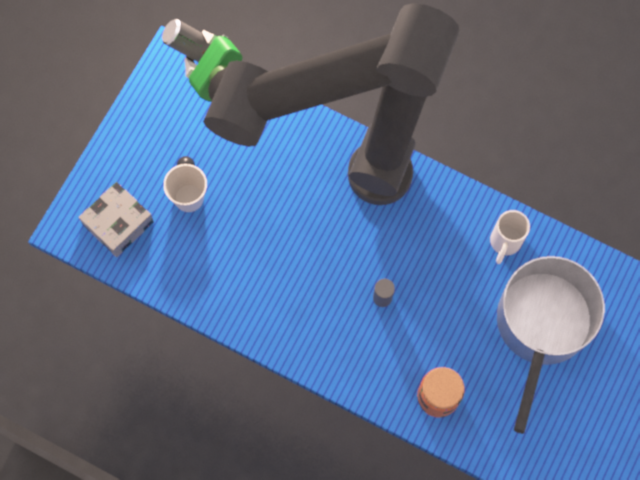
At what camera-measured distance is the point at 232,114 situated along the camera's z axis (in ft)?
7.318

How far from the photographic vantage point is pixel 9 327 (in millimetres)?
3466

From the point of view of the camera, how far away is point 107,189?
274.8 centimetres

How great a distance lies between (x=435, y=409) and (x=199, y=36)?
2.788ft

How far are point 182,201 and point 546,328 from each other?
0.801 metres

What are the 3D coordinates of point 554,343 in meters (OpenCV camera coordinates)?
(0.479, 0.212, 2.659)

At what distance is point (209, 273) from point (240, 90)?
1.863 ft

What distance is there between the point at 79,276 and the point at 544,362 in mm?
1418

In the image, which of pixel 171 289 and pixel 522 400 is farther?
pixel 171 289

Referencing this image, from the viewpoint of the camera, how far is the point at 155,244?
106.88 inches

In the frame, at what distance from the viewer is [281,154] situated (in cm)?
277.4

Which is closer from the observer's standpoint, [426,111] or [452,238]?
[452,238]

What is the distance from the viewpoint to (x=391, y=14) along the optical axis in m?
3.736

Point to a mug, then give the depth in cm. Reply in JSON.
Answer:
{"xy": [509, 233], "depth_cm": 272.4}

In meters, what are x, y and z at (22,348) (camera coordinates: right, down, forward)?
(-0.789, 0.288, 3.450)

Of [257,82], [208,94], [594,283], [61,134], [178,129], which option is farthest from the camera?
[61,134]

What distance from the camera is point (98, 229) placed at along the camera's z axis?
2.665m

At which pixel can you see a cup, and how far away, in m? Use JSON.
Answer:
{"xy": [186, 187], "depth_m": 2.747}

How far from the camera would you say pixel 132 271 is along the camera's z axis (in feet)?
8.851
